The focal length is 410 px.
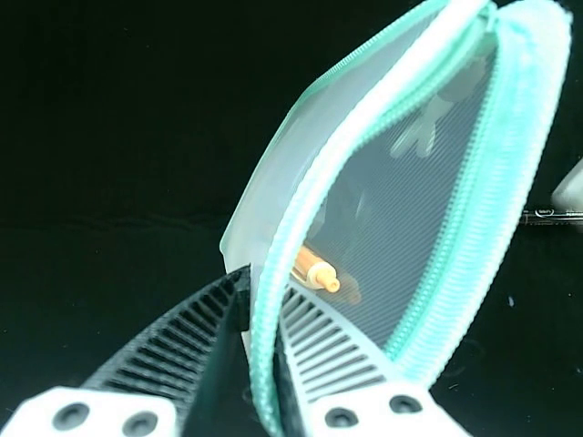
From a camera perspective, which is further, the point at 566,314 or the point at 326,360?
the point at 566,314

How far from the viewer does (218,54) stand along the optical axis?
299mm

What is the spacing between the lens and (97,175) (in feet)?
1.032

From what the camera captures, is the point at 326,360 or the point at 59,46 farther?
the point at 59,46

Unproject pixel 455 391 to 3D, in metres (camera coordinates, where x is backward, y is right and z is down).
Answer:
(-0.265, 0.106, 0.110)

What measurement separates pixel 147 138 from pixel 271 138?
9.5cm

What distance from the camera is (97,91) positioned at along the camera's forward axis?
316 millimetres

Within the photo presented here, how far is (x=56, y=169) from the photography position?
32.2cm

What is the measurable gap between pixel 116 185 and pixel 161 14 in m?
0.132

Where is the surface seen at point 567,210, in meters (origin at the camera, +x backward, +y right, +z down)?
(-0.255, 0.171, -0.005)

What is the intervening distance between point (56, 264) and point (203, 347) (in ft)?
0.898

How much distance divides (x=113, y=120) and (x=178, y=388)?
276mm

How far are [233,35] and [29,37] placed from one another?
0.172 meters

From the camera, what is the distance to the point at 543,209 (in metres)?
0.258

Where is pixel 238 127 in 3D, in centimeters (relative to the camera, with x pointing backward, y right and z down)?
(-29.5, -3.8, -6.6)

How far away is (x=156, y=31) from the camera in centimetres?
30.9

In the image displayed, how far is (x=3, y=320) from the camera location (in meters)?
0.329

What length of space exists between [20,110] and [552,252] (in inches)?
15.75

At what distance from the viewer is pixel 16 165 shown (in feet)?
1.077

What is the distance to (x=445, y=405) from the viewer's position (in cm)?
26.6

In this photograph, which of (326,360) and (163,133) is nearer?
(326,360)
